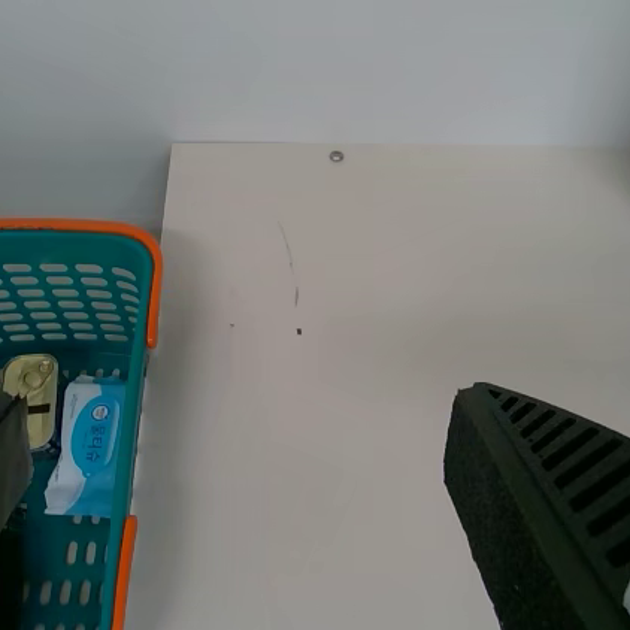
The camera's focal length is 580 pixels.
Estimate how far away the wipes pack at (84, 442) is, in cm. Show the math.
Actual span ≈ 13.1 cm
Edges: (77, 513), (91, 378)
Span in the image = √((91 − 77)² + (513 − 378)²) = 136 px
Depth = focal length × actual span / span in the image = 580 × 13.1 / 136 = 55.9 cm
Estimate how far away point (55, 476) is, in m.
0.54
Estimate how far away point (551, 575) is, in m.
0.07
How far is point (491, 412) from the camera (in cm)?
10.5
